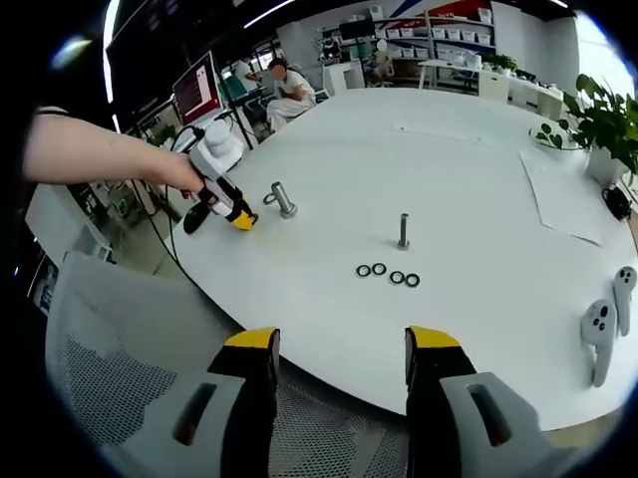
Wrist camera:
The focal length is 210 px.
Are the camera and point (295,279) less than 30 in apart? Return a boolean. True
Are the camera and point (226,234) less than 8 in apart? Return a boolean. False
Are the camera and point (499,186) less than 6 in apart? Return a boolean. False
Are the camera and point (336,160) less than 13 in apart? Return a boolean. False
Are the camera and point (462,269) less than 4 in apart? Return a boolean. False
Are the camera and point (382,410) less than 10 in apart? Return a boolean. True
